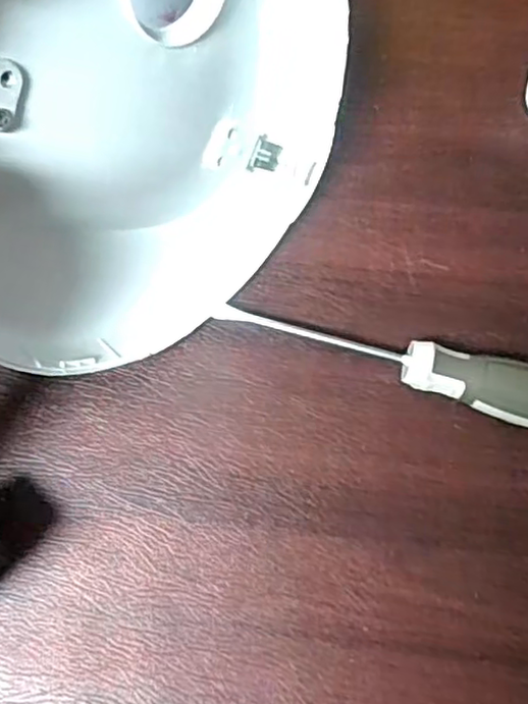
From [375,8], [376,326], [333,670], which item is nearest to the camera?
[333,670]

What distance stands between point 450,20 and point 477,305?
0.169m

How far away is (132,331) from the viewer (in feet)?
1.035

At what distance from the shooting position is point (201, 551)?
32.0cm

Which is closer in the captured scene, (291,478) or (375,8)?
(291,478)

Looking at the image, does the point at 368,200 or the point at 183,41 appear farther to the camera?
the point at 368,200

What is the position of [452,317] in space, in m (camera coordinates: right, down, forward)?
(0.094, -0.018, 0.354)

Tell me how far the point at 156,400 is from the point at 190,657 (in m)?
0.116

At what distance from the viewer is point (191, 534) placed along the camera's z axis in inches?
12.66

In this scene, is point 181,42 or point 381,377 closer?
point 181,42

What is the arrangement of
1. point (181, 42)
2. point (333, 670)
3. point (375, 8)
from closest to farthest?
1. point (181, 42)
2. point (333, 670)
3. point (375, 8)

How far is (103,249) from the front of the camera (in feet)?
1.001

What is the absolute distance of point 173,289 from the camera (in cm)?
32.7

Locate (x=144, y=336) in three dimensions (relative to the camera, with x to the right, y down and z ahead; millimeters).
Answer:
(-57, -7, 319)

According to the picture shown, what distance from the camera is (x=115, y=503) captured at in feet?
1.056

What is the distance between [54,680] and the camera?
0.304 m

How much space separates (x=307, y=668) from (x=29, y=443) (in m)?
0.163

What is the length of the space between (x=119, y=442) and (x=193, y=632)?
9.1cm

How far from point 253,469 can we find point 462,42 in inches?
10.47

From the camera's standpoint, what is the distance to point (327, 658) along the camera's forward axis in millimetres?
314

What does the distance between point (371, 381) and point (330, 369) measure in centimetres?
2.0

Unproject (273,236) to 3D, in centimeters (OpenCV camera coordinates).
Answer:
(0.5, -5.8, 34.3)

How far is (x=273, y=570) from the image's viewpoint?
32.1cm
